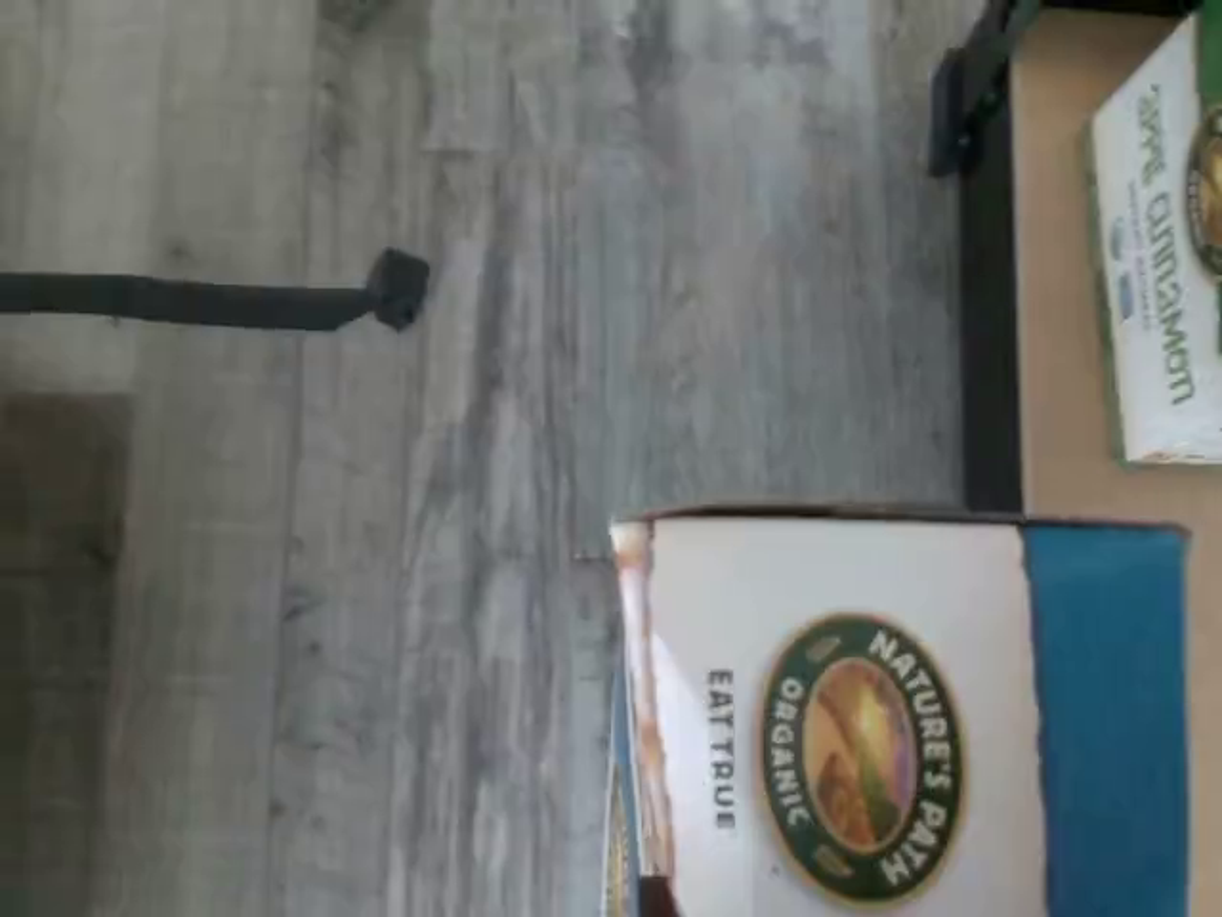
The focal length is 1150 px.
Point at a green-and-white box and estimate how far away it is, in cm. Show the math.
Pixel: (1156, 134)
Endpoints: (1155, 54), (1155, 461)
Apparent span = 461 - 54 = 407 px
Real span ≈ 12.9 cm
Distance = focal length * real span / apparent span = 1150 * 12.9 / 407 = 36.4 cm
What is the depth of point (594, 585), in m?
0.467
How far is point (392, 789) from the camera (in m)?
0.451
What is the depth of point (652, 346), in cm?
48.6
